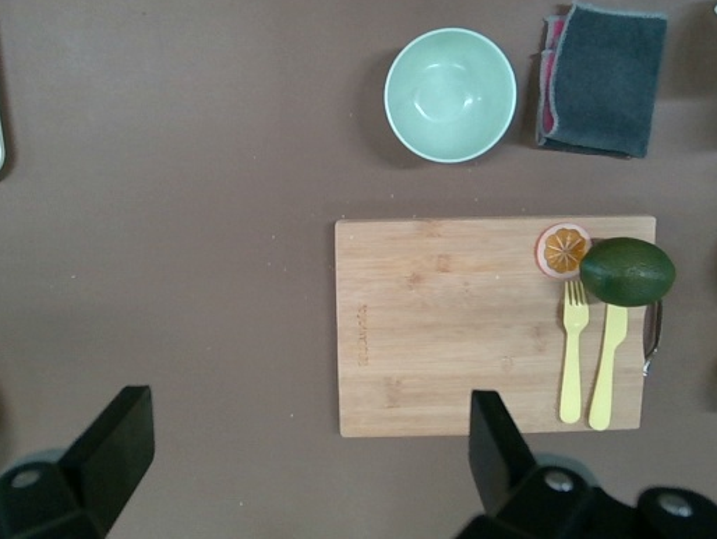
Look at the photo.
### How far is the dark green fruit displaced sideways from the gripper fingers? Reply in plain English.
The left-right offset of the dark green fruit with respect to the end effector is 0.267 m to the right.

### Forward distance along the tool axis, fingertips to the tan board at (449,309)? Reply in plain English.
The forward offset of the tan board from the gripper's fingertips along the tool axis is 0.386 m.

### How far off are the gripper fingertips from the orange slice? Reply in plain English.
The gap between the jaw tips and the orange slice is about 0.442 m.

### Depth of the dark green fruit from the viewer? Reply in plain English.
The depth at the dark green fruit is 0.496 m.

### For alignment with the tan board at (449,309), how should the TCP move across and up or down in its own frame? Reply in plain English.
Aligning the claw with the tan board at (449,309) in the end effector's frame takes 0.115 m to the right and 0.092 m down.

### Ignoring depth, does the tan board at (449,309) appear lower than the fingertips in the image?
No.

